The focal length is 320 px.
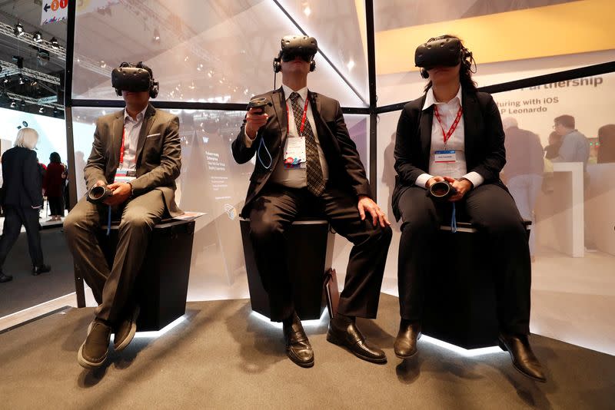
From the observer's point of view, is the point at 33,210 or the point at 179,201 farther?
the point at 33,210

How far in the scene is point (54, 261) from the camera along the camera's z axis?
13.4ft

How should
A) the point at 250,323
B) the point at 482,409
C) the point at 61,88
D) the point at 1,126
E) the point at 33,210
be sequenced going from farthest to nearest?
the point at 61,88 > the point at 1,126 > the point at 33,210 > the point at 250,323 > the point at 482,409

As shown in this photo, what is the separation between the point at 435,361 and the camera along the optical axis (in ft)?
5.18

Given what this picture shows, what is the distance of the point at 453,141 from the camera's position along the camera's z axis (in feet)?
5.82

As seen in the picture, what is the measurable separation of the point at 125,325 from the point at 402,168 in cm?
172

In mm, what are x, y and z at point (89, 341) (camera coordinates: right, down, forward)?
(-1015, 635, 1493)

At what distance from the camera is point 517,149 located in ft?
7.04

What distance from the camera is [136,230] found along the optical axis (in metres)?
1.63

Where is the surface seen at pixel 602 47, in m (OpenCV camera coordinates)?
(1.69, -0.91, 1.84)

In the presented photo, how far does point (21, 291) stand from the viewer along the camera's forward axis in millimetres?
2850

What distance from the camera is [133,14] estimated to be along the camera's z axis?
241 centimetres

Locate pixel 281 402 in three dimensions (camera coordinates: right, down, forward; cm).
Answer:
(-10, 79, 127)

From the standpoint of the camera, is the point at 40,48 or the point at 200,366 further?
the point at 40,48

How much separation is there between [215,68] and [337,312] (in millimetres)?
2069

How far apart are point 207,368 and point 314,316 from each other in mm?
708

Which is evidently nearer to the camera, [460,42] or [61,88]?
[460,42]

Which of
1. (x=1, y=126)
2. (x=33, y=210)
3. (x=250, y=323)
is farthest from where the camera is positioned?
(x=1, y=126)

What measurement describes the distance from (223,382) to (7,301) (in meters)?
2.37

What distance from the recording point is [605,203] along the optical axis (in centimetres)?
187

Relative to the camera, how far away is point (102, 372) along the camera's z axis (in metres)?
1.49

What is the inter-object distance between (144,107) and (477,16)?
2399 mm

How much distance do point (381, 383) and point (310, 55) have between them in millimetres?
1738
